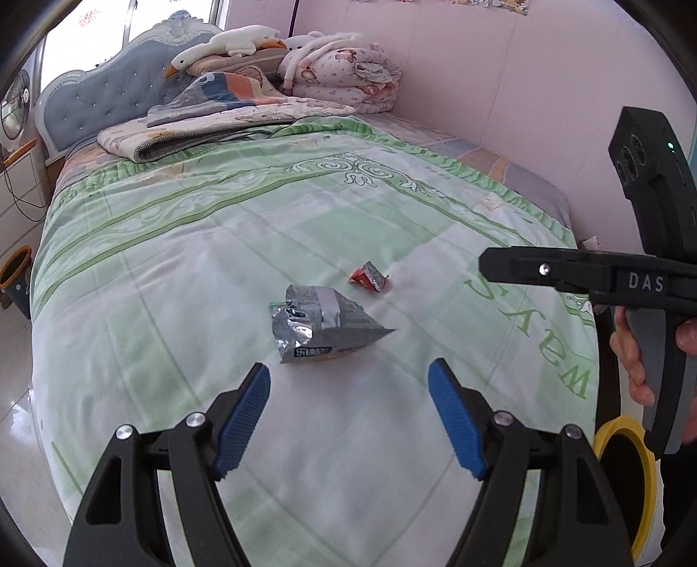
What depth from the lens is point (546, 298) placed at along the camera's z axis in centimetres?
30.7

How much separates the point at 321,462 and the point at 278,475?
1.07 inches

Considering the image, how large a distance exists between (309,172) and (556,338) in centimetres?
46.6

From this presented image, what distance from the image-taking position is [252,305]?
0.215 m

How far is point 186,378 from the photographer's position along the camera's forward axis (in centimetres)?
15.6

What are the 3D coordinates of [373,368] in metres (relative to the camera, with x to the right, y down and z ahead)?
(0.018, 0.052, 0.191)

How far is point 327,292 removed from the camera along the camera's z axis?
0.182 metres

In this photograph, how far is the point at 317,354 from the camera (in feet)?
0.579

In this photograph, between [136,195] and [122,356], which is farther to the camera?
[136,195]

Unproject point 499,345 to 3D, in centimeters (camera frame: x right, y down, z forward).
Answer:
(14.6, 4.7, 22.9)

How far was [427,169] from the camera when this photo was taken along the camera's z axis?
0.594 m

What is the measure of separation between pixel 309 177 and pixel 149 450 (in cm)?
44.3

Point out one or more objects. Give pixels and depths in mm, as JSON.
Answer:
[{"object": "bed", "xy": [174, 261], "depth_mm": 233}]

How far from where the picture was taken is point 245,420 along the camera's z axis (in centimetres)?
8.4

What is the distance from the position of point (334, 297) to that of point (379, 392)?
73 mm

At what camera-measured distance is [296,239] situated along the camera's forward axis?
292 mm

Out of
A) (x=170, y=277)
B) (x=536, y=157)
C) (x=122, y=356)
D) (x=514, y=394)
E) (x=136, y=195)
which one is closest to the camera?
(x=122, y=356)

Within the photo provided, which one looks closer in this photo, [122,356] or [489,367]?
[122,356]
